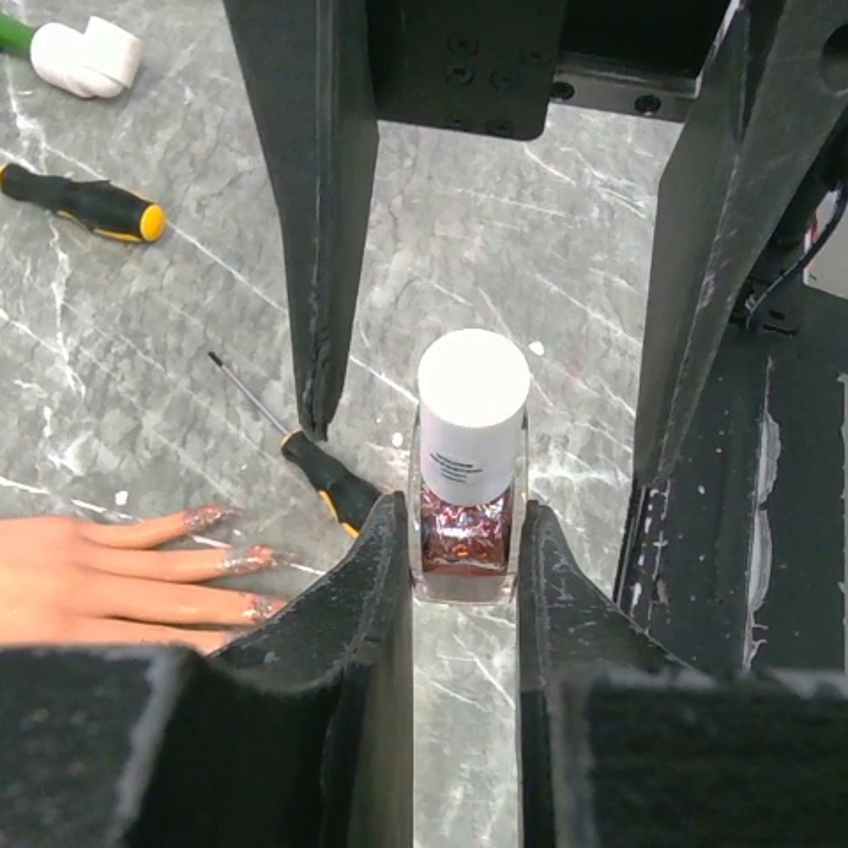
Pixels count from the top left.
which way does the yellow-black screwdriver seen at 103,207 need to move to get to the polish bottle seen at 467,486? left or right?
right
Considering the gripper fingers open to 2.7cm, is the white cap seen at 472,366 too wide to fit between them?
no
If the yellow-black screwdriver seen at 103,207 were pushed to the white cap seen at 472,366, would it move closer to the viewer or farther from the viewer?
closer
Across the image, toward the yellow-black screwdriver seen at 103,207, which way does the white cap seen at 472,366 need to go? Left or right?
left
If the polish bottle seen at 467,486 were pushed to the yellow-black screwdriver seen at 103,207, would it move closer to the viewer or farther from the viewer?
farther
Compared to the yellow-black screwdriver seen at 103,207, which way vertically is the white cap seen at 472,366 in the image, down or up?
down
To reach the yellow-black screwdriver seen at 103,207, which vertical direction in the picture must the polish bottle seen at 467,486 travel?
up
